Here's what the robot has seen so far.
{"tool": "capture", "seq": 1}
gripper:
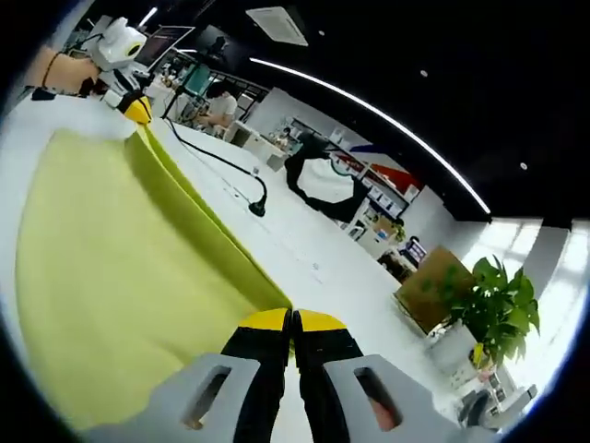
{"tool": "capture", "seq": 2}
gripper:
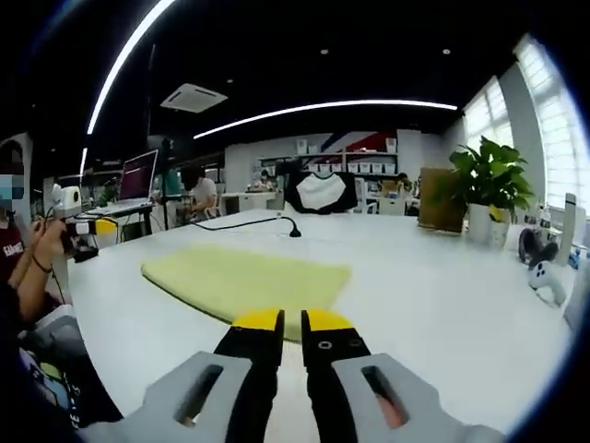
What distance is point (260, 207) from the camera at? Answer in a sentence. It's roughly 3.78m from the lens.
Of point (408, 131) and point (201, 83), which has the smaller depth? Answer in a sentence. That's point (201, 83).
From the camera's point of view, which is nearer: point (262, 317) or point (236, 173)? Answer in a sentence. Point (262, 317) is nearer the lens.
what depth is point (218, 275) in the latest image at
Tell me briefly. 0.33m or so.
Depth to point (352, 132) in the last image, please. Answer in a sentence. I'd estimate 4.84m.
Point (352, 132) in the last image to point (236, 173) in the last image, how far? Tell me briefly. Roughly 3.92m.
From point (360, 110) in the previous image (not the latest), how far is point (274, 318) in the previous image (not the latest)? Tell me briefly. Best guess: 5.34m.
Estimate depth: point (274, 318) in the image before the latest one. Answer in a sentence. I'd say 0.09m.
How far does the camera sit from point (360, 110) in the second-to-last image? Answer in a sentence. It's 4.21m away.
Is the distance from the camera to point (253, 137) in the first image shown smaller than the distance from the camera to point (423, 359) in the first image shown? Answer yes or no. no
